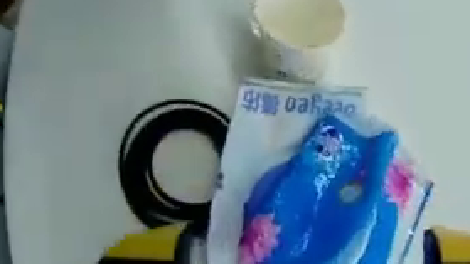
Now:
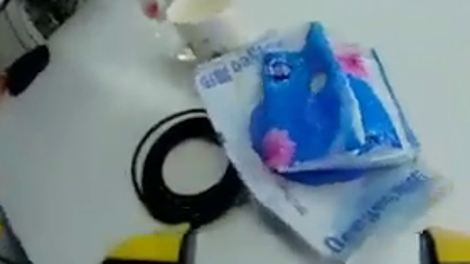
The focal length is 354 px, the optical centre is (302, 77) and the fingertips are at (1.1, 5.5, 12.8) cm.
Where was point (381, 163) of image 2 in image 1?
out of view
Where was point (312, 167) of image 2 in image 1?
out of view
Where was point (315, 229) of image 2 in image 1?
out of view
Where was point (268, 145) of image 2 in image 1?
[251, 229]
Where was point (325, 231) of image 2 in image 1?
out of view
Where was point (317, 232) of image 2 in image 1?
out of view
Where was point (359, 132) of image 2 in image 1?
out of view
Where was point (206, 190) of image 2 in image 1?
[183, 202]
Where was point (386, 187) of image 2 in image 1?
out of view
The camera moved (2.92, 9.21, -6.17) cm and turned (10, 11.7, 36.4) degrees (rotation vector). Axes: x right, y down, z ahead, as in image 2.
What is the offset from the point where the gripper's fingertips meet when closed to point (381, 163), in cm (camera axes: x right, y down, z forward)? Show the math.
Match in image 1: out of view, so can't triangulate
Depth ≈ 23.5 cm
Right of the camera ≈ 5.4 cm
Down from the camera ≈ 6.0 cm
From the fingertips = (right, down, depth) − fingertips = (5.4, 6.0, 23.5) − (1.1, 5.5, 12.8) = (4.3, 0.5, 10.7) cm
Between the fingers? no
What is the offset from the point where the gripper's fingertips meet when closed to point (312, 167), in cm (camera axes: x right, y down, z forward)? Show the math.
Match in image 1: out of view, so can't triangulate
Depth ≈ 23.0 cm
Right of the camera ≈ 0.7 cm
Down from the camera ≈ 6.0 cm
From the fingertips = (right, down, depth) − fingertips = (0.7, 6.0, 23.0) − (1.1, 5.5, 12.8) = (-0.4, 0.5, 10.2) cm
Between the fingers? no
